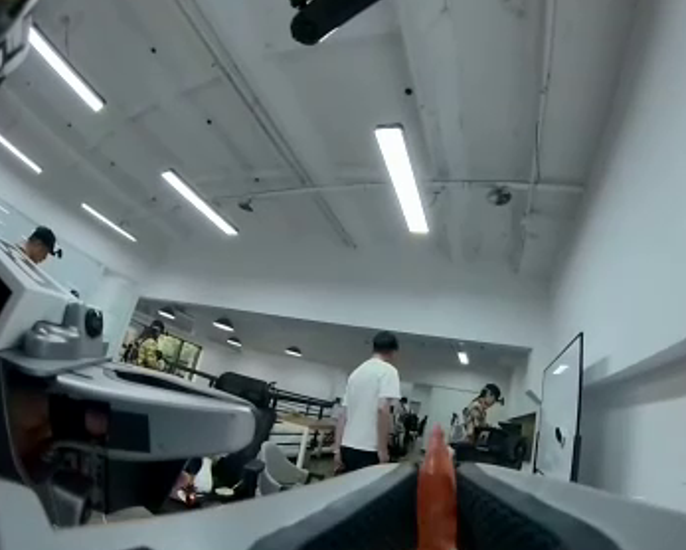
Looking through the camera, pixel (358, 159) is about 3.2m away.
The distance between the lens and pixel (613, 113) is 1.3m.
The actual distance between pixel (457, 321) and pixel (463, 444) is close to 2.0m.
